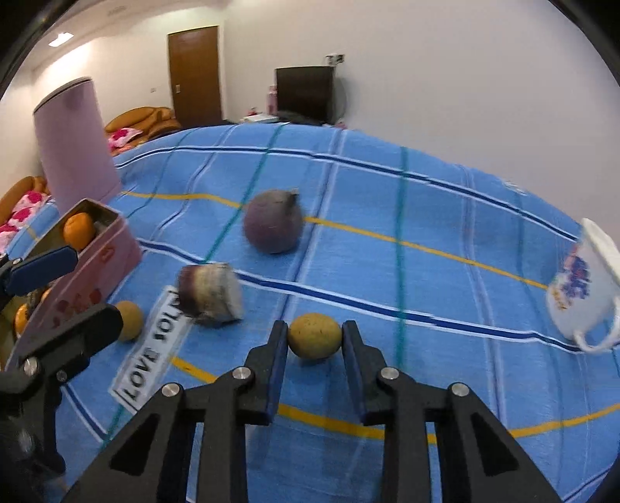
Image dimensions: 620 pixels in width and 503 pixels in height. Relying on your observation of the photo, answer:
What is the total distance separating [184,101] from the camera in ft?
9.25

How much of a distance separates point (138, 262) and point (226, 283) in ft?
0.40

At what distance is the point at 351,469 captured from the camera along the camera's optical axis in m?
0.09

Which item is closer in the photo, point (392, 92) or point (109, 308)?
point (109, 308)

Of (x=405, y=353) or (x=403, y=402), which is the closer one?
(x=403, y=402)

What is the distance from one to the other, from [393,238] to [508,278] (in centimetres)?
13.0

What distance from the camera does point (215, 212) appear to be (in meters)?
0.22

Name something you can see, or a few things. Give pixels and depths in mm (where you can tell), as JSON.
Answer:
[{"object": "blue checked cloth", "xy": [446, 248], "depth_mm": 201}, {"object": "glazed white mug", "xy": [581, 286]}, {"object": "round purple root", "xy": [273, 221], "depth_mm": 166}, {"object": "cut stub", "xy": [209, 292], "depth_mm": 126}, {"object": "tall matte lilac canister", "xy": [76, 141]}]

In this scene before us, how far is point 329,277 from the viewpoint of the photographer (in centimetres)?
17.3

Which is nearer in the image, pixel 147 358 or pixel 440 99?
pixel 147 358

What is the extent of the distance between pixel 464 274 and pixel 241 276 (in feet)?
0.61

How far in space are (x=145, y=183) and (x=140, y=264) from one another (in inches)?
7.29

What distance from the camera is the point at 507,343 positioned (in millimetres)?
128

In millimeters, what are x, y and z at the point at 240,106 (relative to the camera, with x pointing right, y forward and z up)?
(-1058, 2786, 2325)

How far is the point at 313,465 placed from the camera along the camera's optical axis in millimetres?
87

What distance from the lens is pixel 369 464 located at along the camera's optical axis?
0.09 m

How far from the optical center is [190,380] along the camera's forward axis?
114mm

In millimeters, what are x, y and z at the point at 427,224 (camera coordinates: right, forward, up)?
(113, 213, 41)
